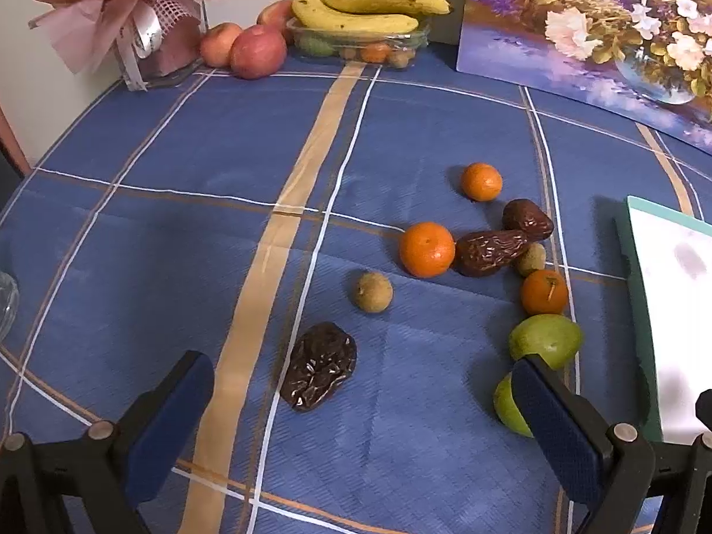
[request] For grasp planning: is the width of the dark wrinkled date at (322, 361) more than 80 millimeters?
[reply] No.
[request] Compared with the green mango at (552, 337), which side is the dark wrinkled date at (322, 361) on in the image, left or right?
[reply] Left.
[request] Depth from the camera, the red apple at (257, 52) as reference: is the dark wrinkled date at (322, 361) closer or farther?
[reply] Closer.
[request] Answer up or down. In the frame, which way is the red apple at (257, 52) from the green mango at (552, 337)?
[reply] Up.
[request] From the camera's view, compared with the green mango at (552, 337), is the red apple at (257, 52) right or left?
[reply] Left.
[request] Would getting the red apple at (257, 52) to the green mango at (552, 337) involve moving it closer to the camera or farther from the camera?
[reply] Closer.
[request] Compared to the dark wrinkled date at (322, 361), which way vertically is the red apple at (257, 52) in the image, down or up?
[reply] Up.
